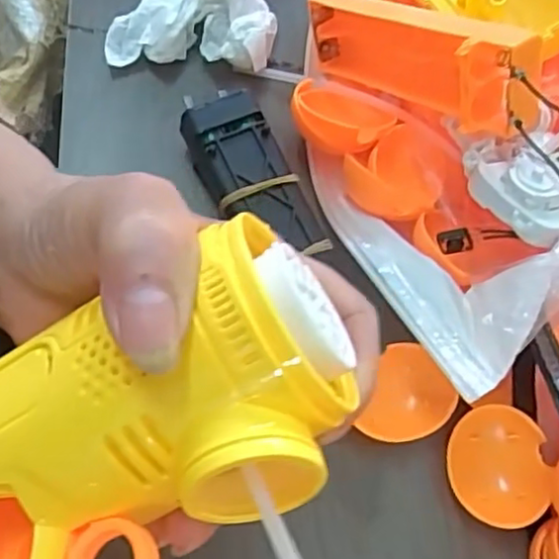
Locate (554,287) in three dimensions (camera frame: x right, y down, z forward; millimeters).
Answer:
(90, 3, 230)

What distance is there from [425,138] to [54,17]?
0.609ft

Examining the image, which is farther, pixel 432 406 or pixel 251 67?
pixel 251 67

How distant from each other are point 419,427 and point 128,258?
0.503 ft

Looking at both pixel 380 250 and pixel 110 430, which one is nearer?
pixel 110 430

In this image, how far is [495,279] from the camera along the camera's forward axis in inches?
9.90

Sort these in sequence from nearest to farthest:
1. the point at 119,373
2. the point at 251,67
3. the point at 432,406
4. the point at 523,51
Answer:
the point at 119,373 < the point at 523,51 < the point at 432,406 < the point at 251,67

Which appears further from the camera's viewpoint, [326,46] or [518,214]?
[326,46]

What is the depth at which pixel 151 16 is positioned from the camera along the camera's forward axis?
0.312 metres

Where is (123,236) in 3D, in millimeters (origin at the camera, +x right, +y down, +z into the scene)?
(-33, -9, 143)

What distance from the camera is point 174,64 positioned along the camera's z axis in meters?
0.310

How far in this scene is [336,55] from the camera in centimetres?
31.8

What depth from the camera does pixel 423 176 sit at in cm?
29.6

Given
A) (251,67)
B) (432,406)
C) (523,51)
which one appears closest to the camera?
(523,51)

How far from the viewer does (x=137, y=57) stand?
0.310 m

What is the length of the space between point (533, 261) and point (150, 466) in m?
0.153

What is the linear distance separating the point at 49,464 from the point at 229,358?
0.165 feet

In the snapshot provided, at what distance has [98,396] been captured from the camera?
0.496 ft

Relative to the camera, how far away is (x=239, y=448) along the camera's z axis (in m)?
0.140

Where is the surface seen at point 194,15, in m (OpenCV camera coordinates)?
(-0.039, -0.119, 0.312)

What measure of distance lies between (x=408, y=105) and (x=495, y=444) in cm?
14.3

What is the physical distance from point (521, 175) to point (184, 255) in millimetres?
150

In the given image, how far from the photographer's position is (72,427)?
0.152 m
